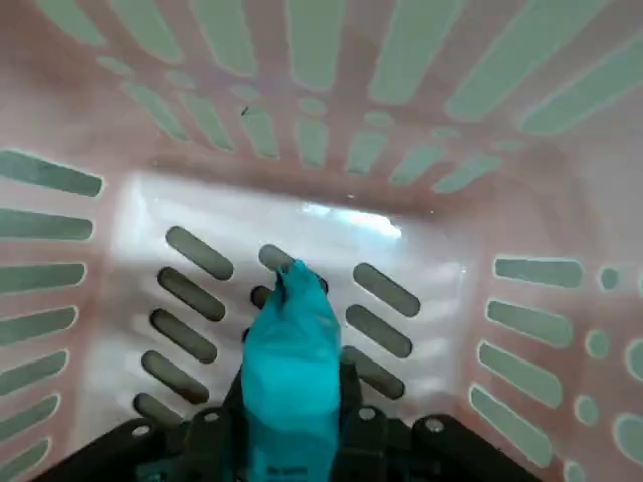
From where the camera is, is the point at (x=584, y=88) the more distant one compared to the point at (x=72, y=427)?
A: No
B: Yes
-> A
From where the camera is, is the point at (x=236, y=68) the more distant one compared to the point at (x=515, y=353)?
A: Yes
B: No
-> B
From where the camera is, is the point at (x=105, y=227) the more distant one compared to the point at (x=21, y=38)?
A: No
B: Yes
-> B
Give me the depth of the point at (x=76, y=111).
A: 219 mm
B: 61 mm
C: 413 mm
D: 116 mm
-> D
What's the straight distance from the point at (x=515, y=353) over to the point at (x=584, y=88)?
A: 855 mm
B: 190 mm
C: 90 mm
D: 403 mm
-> C
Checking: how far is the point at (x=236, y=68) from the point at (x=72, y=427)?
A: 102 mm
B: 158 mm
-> B
